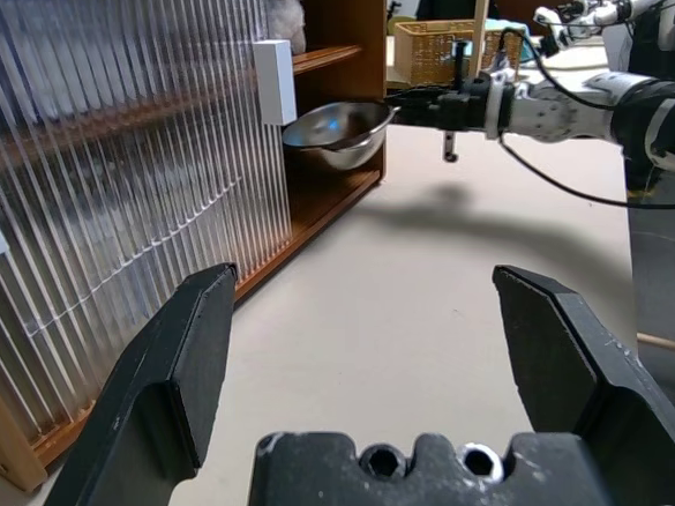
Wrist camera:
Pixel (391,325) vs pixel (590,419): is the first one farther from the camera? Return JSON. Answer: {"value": true}
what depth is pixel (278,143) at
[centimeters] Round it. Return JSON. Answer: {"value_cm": 38}
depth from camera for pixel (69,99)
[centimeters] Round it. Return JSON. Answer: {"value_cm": 22}
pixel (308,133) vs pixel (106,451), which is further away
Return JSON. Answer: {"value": "pixel (308,133)"}
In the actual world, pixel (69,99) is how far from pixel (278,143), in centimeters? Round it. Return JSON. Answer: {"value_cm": 18}
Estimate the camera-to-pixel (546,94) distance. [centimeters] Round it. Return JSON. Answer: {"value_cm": 43}
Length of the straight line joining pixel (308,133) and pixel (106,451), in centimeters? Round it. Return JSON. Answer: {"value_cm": 47}
